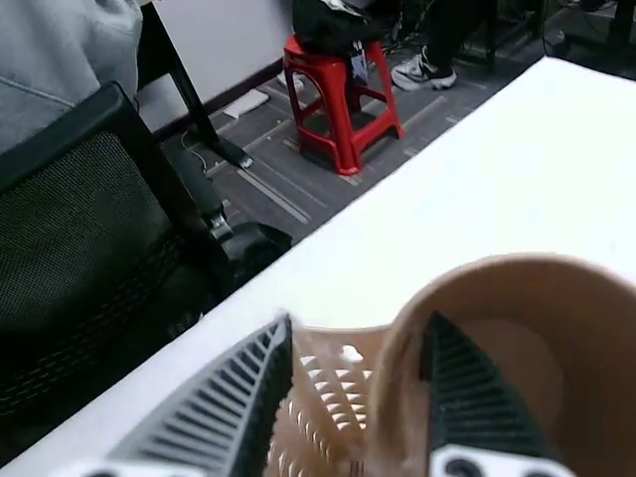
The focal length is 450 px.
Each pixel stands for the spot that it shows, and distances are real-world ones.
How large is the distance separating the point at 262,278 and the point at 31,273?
0.881ft

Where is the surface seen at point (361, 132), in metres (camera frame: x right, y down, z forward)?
(0.171, -0.326, 1.467)

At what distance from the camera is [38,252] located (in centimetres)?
47.5

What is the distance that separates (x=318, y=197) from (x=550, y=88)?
1.047 m

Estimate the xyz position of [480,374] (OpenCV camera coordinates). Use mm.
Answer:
(36, 30, 96)

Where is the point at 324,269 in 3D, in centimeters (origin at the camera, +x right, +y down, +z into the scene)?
(1.4, 3.2, 39.3)

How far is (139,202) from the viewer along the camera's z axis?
19.81 inches

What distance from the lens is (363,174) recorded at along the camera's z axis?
4.956 feet

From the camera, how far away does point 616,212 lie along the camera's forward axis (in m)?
0.367

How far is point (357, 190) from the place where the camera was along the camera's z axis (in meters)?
1.472

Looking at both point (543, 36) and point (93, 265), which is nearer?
point (93, 265)

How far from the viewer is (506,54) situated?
172.7 cm

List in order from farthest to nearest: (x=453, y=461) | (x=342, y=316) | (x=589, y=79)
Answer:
(x=589, y=79)
(x=342, y=316)
(x=453, y=461)

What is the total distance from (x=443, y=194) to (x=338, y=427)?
23.5cm

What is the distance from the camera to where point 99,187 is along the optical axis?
466 mm

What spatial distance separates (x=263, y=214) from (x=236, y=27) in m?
0.800

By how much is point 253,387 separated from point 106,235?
465mm

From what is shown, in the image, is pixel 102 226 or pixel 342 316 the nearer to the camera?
pixel 342 316

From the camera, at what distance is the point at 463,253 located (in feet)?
1.222

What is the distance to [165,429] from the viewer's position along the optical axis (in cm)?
8.4

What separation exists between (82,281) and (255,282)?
246 mm

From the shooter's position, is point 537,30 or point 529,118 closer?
point 529,118

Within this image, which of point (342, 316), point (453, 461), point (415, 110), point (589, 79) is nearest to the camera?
point (453, 461)
